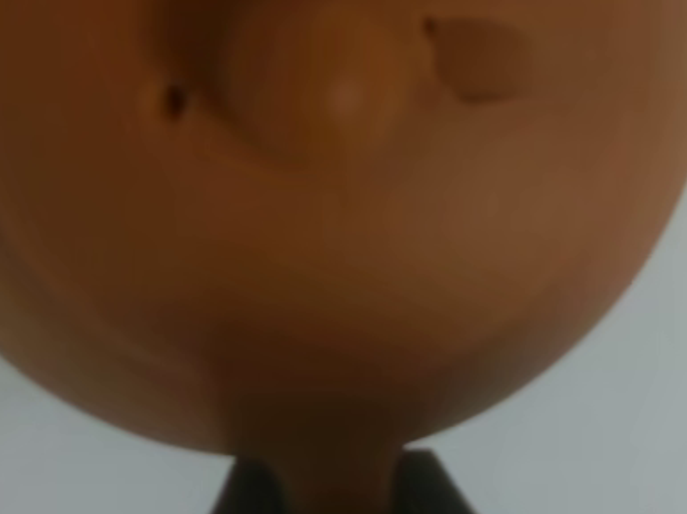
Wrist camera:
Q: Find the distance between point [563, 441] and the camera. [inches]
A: 17.2 in
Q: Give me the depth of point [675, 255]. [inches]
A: 16.7 in
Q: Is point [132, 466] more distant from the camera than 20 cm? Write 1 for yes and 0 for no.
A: 1
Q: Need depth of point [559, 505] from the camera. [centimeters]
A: 44.2 cm
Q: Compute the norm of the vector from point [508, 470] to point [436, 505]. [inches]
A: 13.7 in
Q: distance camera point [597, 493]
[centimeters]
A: 44.2 cm
